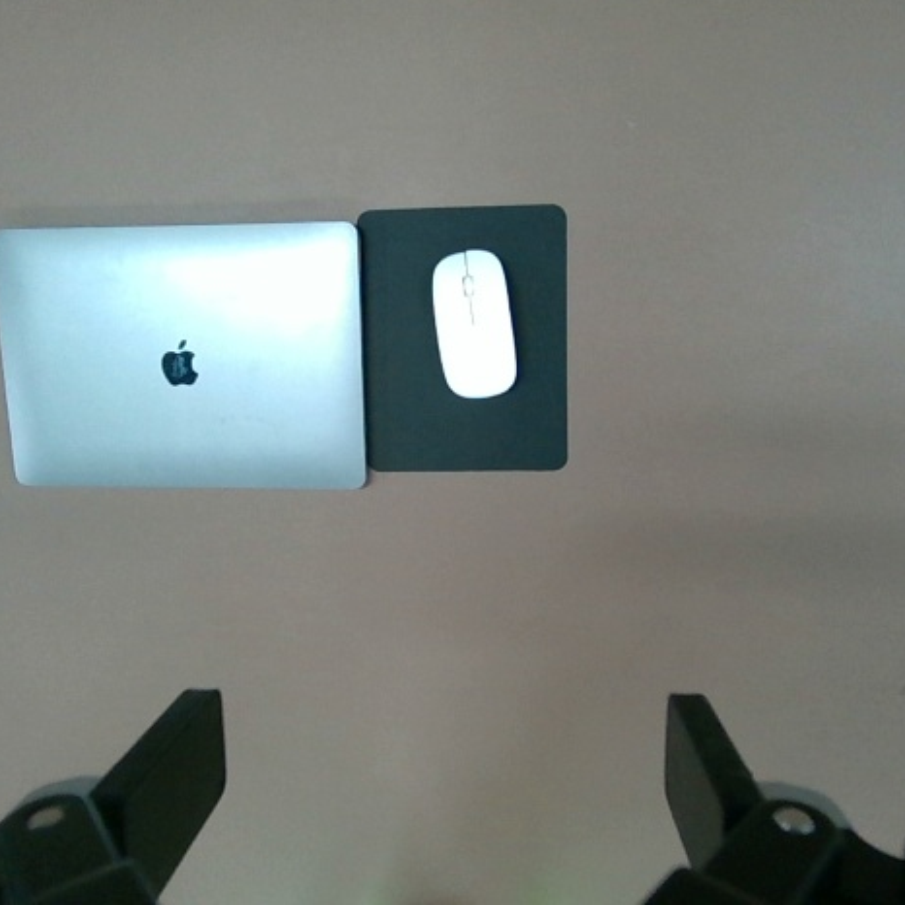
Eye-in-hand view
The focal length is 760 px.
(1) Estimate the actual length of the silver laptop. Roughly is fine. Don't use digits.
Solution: thirty centimetres
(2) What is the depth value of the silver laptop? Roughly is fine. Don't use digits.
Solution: sixty-one centimetres
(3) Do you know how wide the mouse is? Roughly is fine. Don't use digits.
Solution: six centimetres
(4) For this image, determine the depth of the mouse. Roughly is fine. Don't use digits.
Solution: fifty-eight centimetres
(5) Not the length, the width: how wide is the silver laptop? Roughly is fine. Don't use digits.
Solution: twenty-one centimetres
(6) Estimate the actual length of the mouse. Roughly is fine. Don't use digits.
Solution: eleven centimetres
